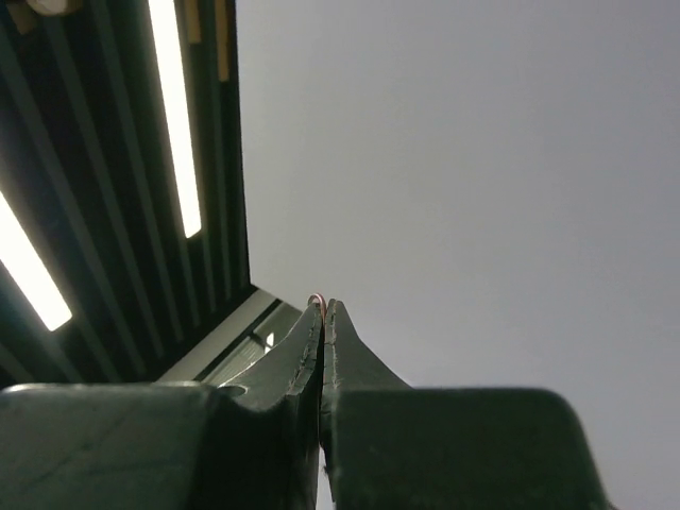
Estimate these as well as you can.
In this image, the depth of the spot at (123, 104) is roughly 206.3cm.
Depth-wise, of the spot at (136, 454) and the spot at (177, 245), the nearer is the spot at (136, 454).
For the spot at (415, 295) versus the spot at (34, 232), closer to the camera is the spot at (415, 295).
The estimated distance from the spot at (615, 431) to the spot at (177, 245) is 277.5cm.
